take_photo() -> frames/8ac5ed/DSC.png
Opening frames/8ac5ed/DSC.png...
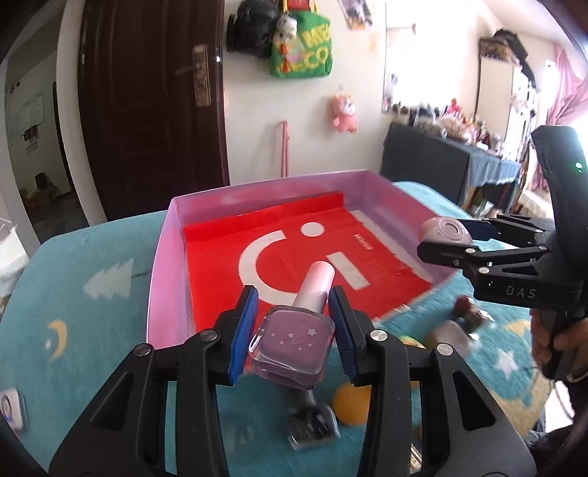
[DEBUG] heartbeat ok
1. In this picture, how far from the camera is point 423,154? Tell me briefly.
From the lens, point 423,154 is about 113.2 cm away.
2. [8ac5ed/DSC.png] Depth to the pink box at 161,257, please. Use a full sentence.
In camera coordinates, the pink box at 161,257 has a depth of 18.6 cm.
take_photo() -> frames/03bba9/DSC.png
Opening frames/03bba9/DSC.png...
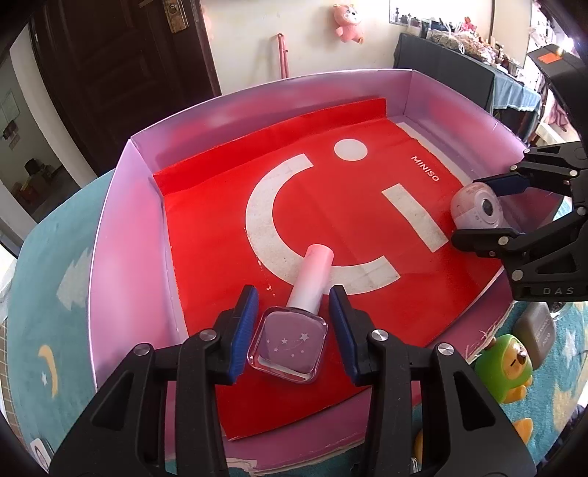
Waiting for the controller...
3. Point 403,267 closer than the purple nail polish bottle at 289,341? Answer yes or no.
No
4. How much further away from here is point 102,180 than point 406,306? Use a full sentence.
Along the optical axis, point 102,180 lies beyond point 406,306 by 11.5 cm.
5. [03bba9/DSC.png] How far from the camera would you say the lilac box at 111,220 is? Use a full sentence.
Measured from the camera, the lilac box at 111,220 is 9.9 cm away.
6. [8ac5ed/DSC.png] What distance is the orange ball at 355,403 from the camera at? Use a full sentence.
The camera is separated from the orange ball at 355,403 by 12.5 cm.
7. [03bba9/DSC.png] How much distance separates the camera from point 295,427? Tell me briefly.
Point 295,427 sits 8.9 cm from the camera.
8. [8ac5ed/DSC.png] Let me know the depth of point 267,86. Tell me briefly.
The camera is separated from point 267,86 by 101.3 cm.
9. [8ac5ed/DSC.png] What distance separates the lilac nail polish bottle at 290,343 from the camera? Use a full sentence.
The lilac nail polish bottle at 290,343 appears at a camera distance of 9.1 cm.
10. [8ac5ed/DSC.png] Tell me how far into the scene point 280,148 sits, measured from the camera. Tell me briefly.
The range from the camera to point 280,148 is 124.4 cm.
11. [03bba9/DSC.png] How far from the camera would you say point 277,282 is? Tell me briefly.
Along the camera's viewing axis, point 277,282 is 13.9 cm out.
